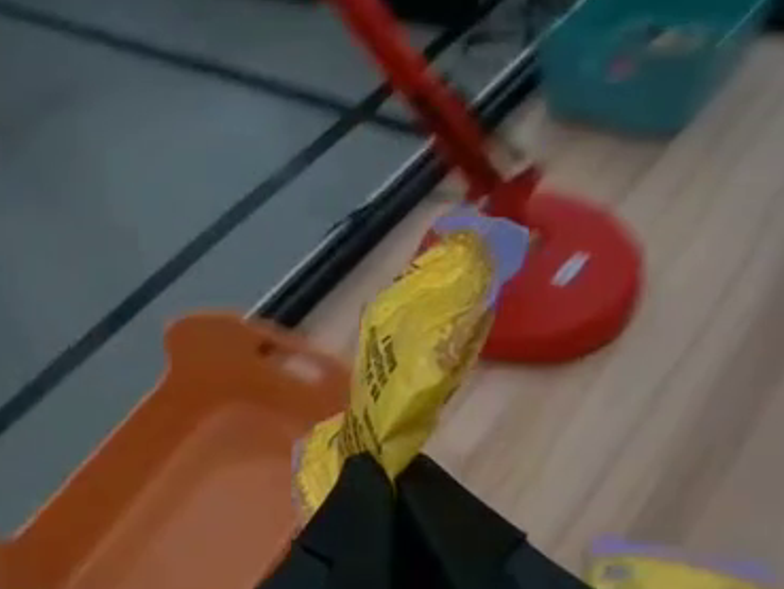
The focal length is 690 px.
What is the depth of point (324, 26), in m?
2.557
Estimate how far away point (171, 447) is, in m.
0.425
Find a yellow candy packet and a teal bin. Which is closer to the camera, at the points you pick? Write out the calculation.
Yellow candy packet: pixel (428, 317), depth: about 10.3 cm
Teal bin: pixel (602, 88), depth: about 53.7 cm
Comparison: 10.3 < 53.7
Closer: yellow candy packet
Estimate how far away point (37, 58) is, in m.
2.847
